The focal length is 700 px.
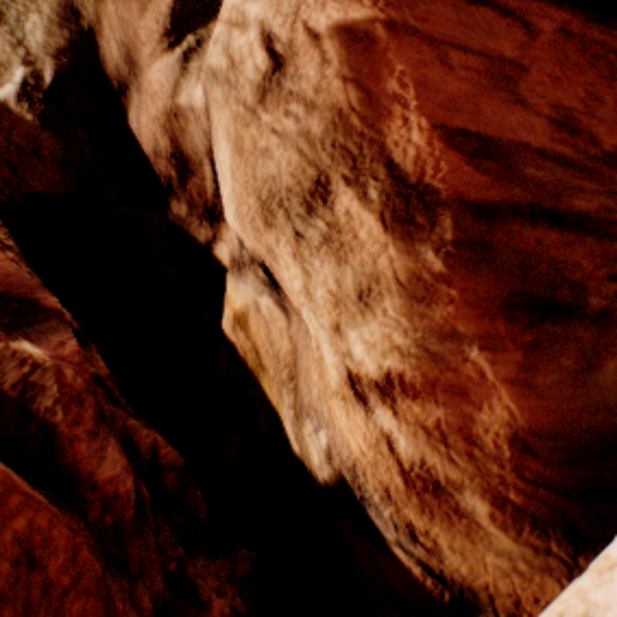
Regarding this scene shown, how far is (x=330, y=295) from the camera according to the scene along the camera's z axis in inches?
201

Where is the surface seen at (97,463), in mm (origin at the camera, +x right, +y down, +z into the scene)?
(-1392, 974, 4759)

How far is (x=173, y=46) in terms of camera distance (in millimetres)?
7415

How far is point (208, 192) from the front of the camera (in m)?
8.07

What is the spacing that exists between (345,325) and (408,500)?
1314mm

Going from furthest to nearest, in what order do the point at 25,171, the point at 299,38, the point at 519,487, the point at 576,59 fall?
1. the point at 25,171
2. the point at 576,59
3. the point at 519,487
4. the point at 299,38

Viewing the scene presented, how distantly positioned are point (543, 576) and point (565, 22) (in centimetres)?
414

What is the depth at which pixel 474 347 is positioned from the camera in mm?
4789

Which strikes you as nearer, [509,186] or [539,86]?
[509,186]

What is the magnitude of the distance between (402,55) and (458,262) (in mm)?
1448

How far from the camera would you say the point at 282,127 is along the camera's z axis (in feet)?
16.2

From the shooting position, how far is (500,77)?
16.4ft

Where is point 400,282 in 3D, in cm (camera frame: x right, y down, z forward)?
(62, -21, 477)

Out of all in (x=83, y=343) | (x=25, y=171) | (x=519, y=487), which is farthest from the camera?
(x=25, y=171)

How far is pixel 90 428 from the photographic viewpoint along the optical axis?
484cm

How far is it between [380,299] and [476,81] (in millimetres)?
1693

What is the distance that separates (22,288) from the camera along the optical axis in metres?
5.68

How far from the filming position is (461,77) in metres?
4.72

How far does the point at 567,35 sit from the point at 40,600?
5234 mm

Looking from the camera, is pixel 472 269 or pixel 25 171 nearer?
pixel 472 269

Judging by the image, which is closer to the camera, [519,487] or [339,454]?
[519,487]

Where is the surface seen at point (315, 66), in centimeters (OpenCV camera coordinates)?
(5, -169, 463)

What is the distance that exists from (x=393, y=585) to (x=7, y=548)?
350cm
